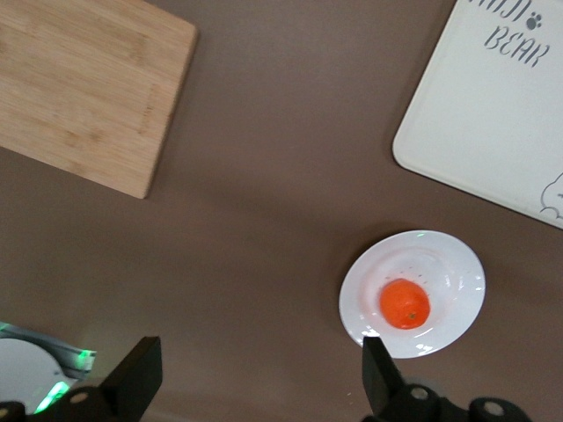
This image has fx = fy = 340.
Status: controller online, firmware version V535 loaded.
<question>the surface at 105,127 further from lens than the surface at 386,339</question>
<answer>No</answer>
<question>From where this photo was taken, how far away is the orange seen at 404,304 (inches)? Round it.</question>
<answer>20</answer>
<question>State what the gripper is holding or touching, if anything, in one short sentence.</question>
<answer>The gripper is not holding anything.</answer>
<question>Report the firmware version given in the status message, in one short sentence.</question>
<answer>The firmware version is V535.</answer>
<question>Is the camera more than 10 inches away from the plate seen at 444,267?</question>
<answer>Yes</answer>
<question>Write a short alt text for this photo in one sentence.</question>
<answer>A robot gripper's open jaws over a brown table with an orange fruit on a white plate, a wooden board and a white board with lettering.</answer>
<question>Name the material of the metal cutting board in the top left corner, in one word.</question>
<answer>Wood</answer>
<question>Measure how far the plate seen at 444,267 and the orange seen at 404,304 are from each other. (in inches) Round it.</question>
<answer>4</answer>
